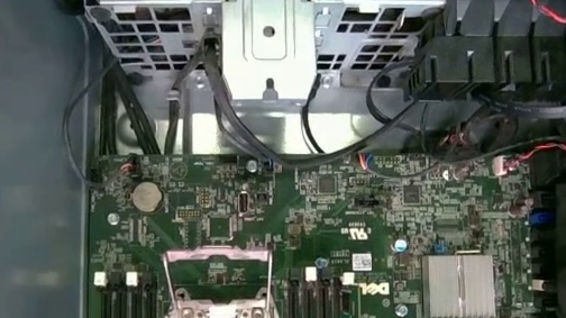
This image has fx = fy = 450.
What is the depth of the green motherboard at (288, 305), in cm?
30.4
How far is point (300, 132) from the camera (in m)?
0.323
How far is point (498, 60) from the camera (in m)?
0.237
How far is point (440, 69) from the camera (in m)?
0.235
